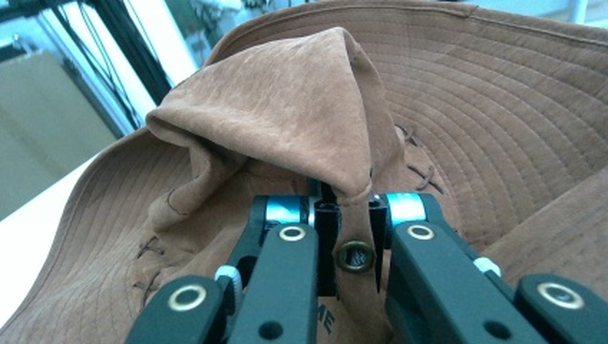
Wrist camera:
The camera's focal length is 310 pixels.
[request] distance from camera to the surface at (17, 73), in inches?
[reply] about 59.1 inches
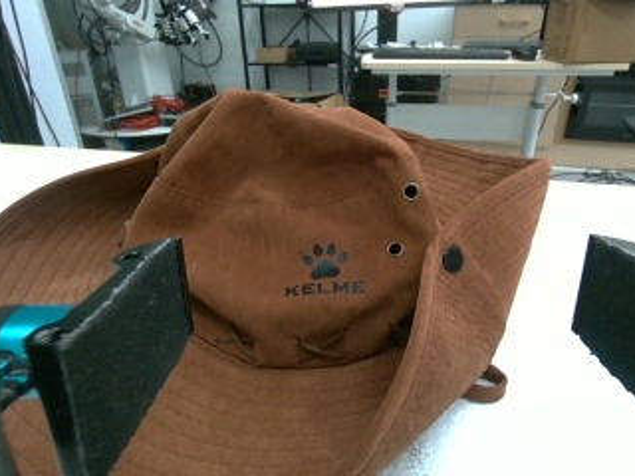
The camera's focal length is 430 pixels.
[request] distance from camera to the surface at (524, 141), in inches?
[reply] about 69.1 inches
